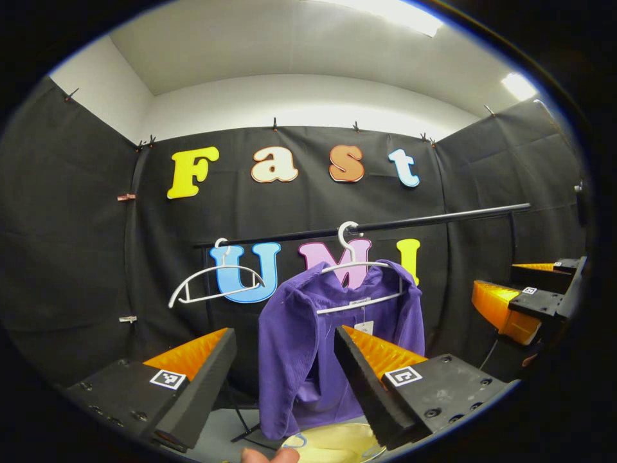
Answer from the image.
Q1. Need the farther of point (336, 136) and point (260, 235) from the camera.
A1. Point (336, 136)

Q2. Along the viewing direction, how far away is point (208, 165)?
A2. 0.930 m

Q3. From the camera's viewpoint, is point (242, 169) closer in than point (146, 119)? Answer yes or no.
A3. Yes

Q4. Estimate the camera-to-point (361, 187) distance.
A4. 1.049 m

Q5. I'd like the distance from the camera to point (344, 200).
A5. 1.007 m

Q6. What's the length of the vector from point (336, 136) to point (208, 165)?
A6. 0.758 m

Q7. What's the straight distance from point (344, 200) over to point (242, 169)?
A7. 0.544 m

